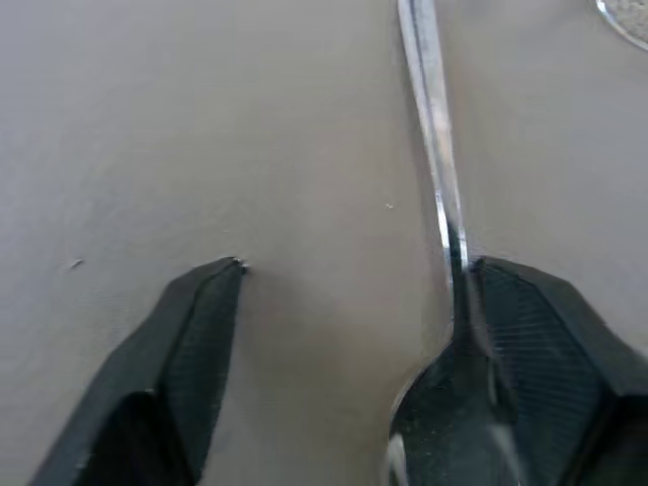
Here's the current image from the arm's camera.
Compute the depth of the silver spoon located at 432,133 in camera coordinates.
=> It's about 0.119 m away.
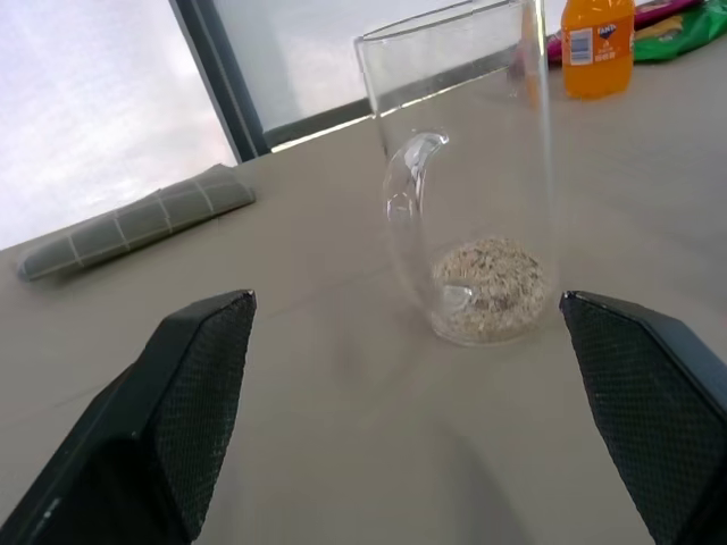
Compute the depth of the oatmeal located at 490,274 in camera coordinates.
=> It's about 0.198 m away.
